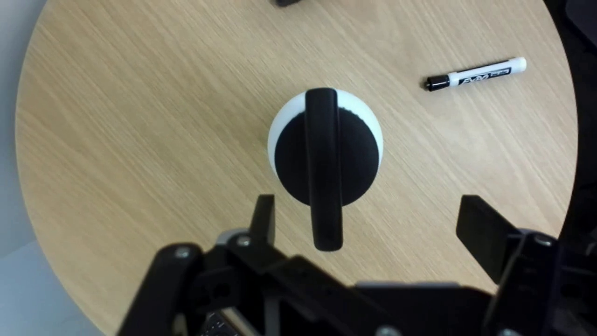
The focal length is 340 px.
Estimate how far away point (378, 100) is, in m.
0.45
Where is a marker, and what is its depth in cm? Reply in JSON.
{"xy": [513, 66], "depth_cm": 41.6}
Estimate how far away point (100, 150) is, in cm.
46.8
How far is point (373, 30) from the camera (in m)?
0.43
